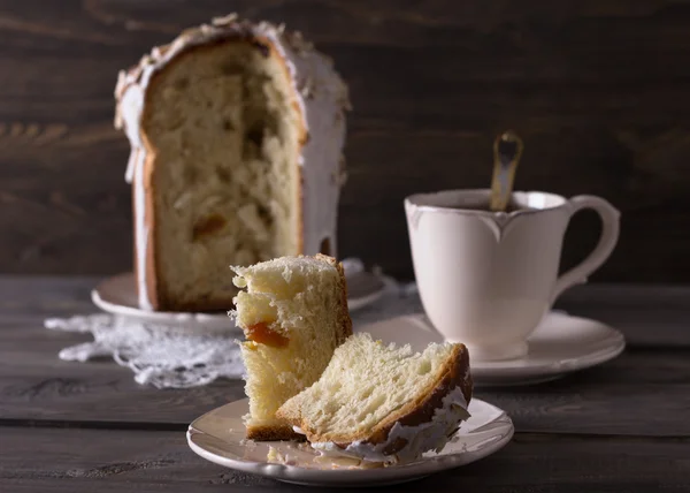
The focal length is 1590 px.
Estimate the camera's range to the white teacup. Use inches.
32.7 inches

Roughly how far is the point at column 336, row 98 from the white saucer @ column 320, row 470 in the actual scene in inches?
14.2 inches

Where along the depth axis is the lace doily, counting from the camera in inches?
35.4 inches

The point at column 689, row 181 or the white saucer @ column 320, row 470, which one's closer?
The white saucer @ column 320, row 470

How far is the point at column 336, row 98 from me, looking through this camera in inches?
38.4 inches

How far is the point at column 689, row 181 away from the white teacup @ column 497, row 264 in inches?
12.9 inches

